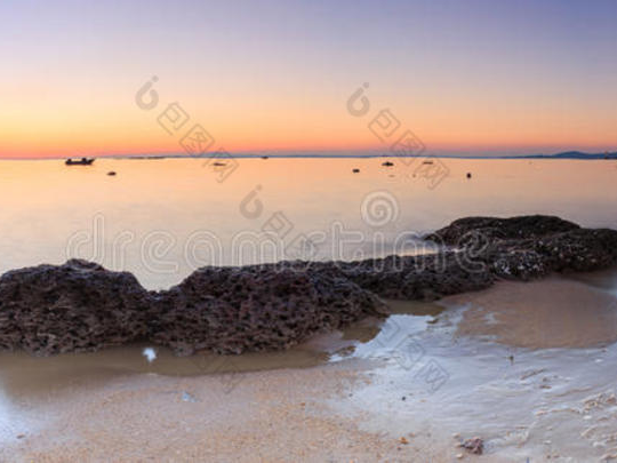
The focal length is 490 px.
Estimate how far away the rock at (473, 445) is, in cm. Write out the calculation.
Edge pixels: (459, 445), (484, 445)
Physical size ~ 14.8 cm
Size in pixels = 484 - 459 = 25 px
Depth = focal length * physical size / size in pixels = 490 * 14.8 / 25 = 290.1 cm
